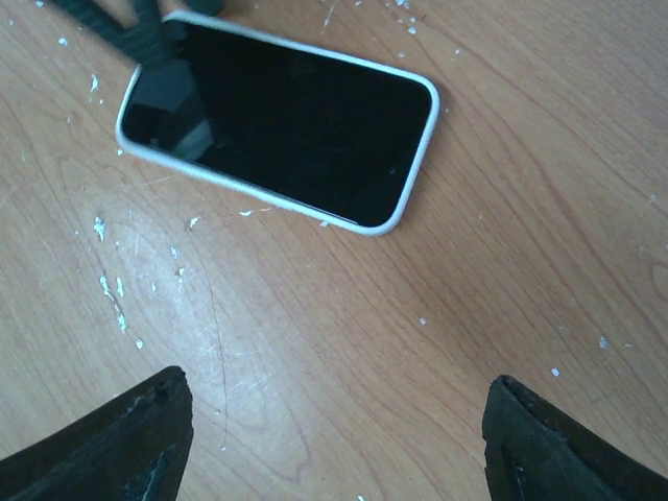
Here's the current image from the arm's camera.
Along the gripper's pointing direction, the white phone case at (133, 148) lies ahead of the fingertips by 13.7 centimeters.
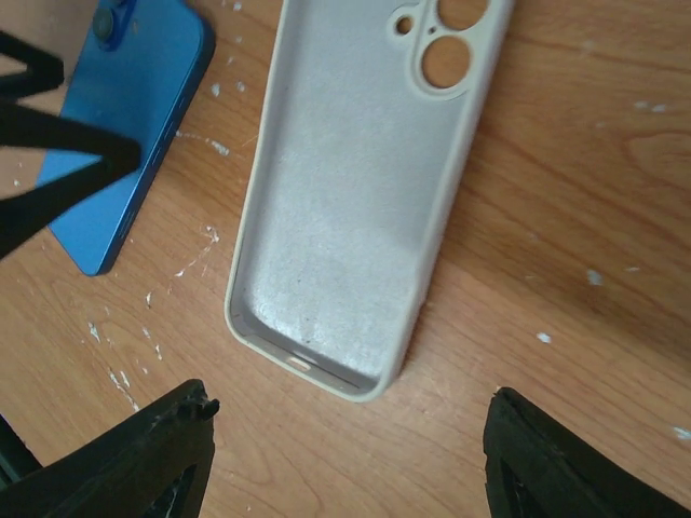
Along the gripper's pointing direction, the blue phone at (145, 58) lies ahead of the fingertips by 13.6 centimeters.
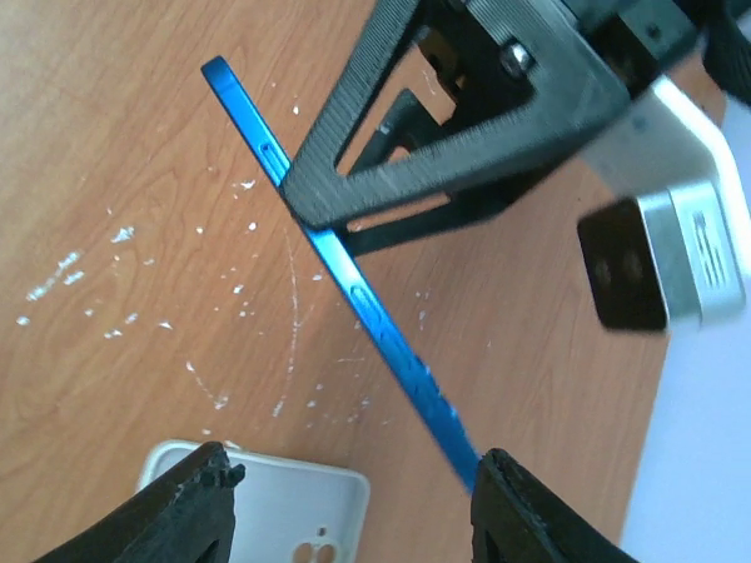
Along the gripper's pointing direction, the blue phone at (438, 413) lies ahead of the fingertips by 2.9 centimeters.
